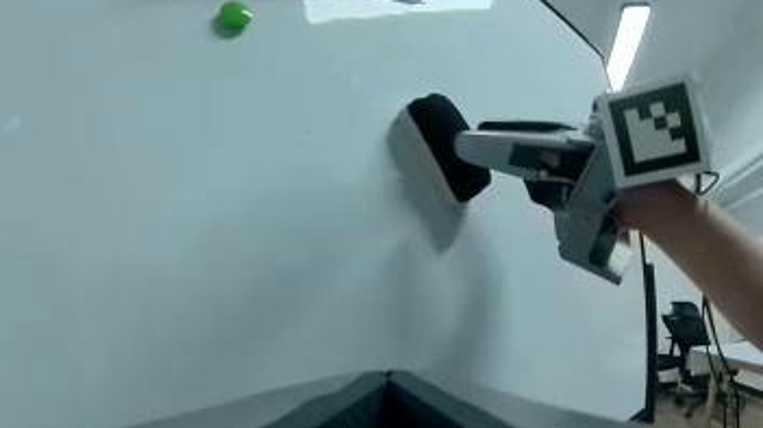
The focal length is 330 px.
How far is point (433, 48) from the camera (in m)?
0.386
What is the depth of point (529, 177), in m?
0.255
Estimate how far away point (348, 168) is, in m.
0.291
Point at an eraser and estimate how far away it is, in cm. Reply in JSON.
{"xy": [440, 142], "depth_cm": 31.1}
